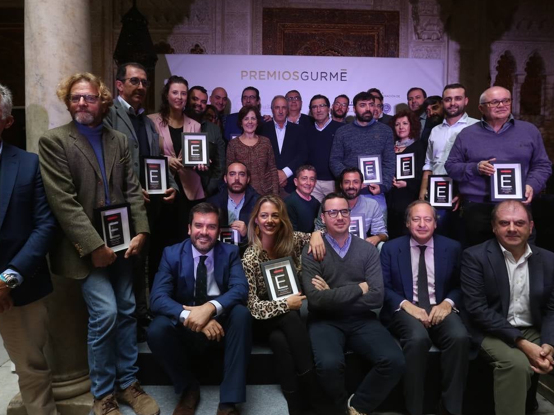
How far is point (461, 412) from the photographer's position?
343cm

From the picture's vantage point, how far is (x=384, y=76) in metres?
7.27

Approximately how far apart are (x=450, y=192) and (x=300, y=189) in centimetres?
140

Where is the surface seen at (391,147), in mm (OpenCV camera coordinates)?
(1211, -639, 4952)

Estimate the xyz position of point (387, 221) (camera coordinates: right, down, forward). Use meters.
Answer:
(1.22, 0.15, 5.17)

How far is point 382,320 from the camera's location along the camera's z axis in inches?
150

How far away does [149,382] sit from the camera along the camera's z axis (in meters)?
3.52

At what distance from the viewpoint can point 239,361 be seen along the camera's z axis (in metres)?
3.16

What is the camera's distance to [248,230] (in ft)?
12.2

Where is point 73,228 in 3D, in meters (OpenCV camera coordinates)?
(-1.29, 0.13, 2.91)

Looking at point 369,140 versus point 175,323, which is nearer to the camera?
point 175,323

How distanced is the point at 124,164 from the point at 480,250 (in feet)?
8.80

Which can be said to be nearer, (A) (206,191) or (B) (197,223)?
(B) (197,223)

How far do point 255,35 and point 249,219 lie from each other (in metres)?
5.13

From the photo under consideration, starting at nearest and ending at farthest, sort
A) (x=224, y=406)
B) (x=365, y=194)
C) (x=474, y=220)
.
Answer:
(x=224, y=406) → (x=474, y=220) → (x=365, y=194)

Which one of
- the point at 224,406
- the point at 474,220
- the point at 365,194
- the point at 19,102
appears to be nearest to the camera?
the point at 224,406

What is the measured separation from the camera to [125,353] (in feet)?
10.6

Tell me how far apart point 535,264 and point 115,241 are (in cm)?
299

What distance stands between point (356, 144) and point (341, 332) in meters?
2.20

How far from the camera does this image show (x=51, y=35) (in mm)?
3295

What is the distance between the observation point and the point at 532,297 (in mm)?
3455

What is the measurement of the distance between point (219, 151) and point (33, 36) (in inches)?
73.5

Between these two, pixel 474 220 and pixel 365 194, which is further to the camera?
pixel 365 194
